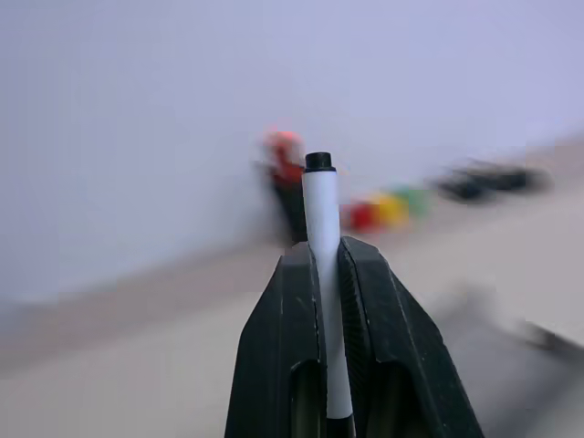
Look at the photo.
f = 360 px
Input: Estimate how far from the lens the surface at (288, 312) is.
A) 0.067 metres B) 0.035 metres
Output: A)
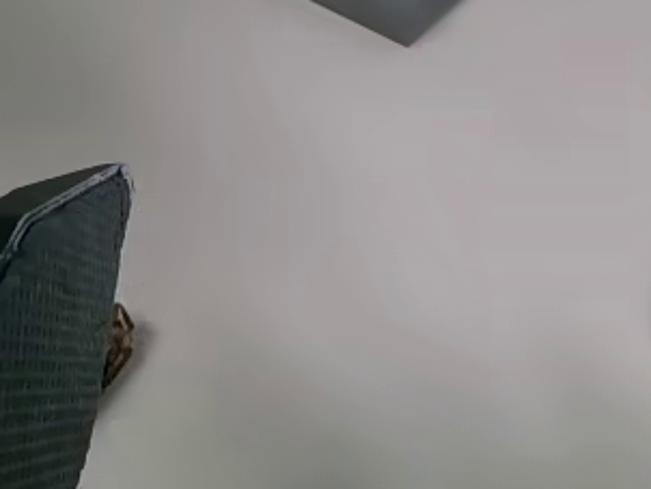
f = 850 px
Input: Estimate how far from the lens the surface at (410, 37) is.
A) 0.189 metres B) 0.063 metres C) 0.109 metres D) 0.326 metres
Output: D)
